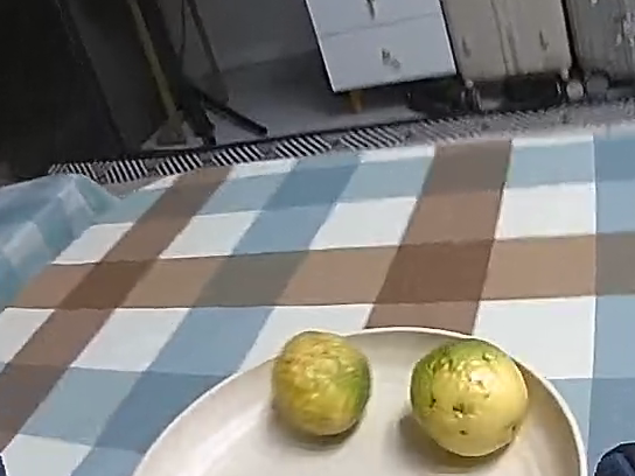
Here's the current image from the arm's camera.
Prompt: Judging by the image, how wide do you think the smoother green-yellow fruit at (321, 376) is? Use metres.
Response: 0.044 m.

Prompt: What's the range from the camera to the smoother green-yellow fruit at (321, 376)? Use metres.
Response: 0.319 m.

